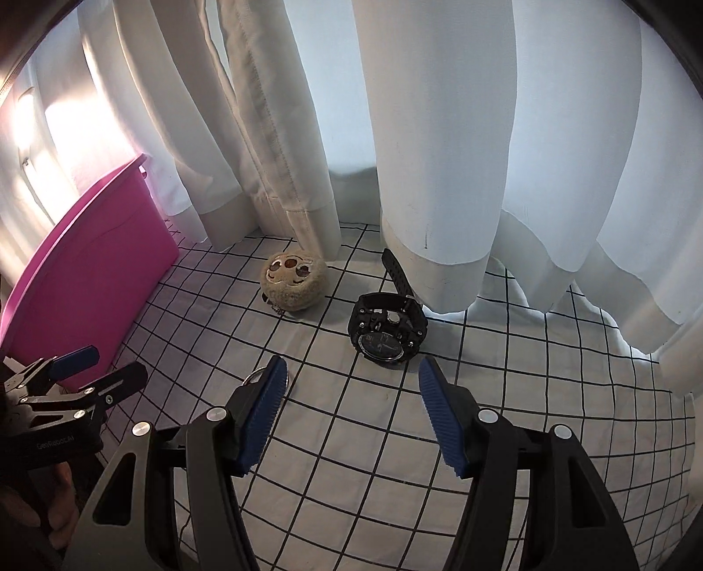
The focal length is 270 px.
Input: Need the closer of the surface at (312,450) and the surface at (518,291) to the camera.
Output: The surface at (312,450)
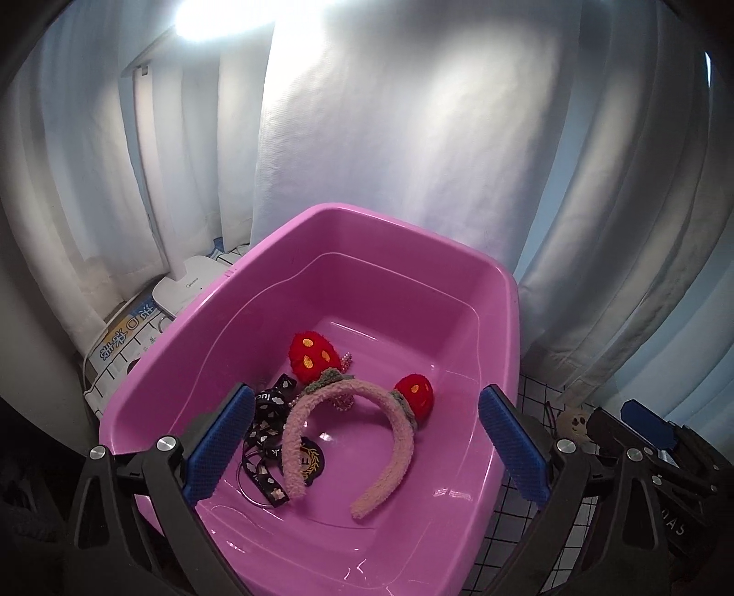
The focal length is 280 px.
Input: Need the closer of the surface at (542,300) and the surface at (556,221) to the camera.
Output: The surface at (556,221)
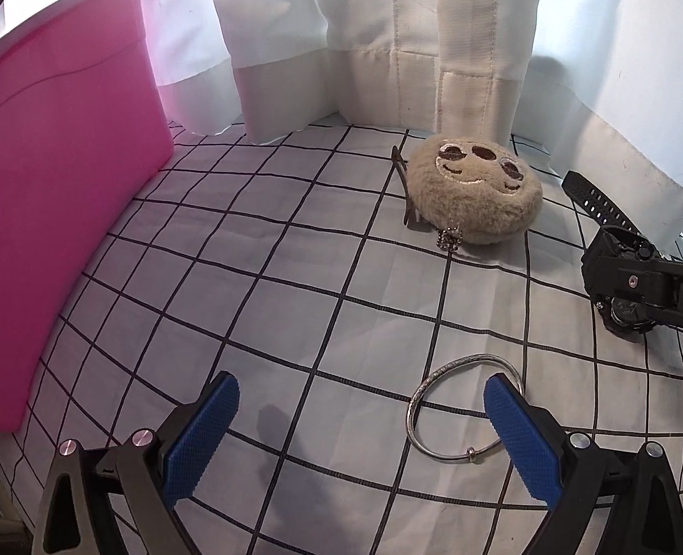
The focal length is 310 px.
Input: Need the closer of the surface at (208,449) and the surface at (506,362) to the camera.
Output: The surface at (208,449)
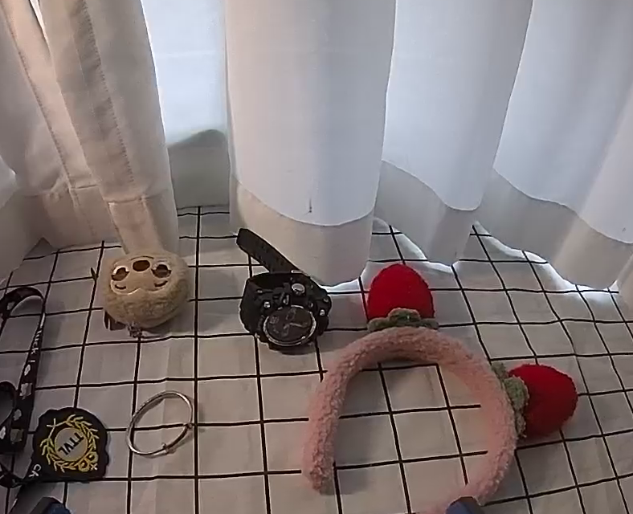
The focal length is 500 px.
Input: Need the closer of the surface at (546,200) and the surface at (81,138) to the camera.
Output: The surface at (81,138)
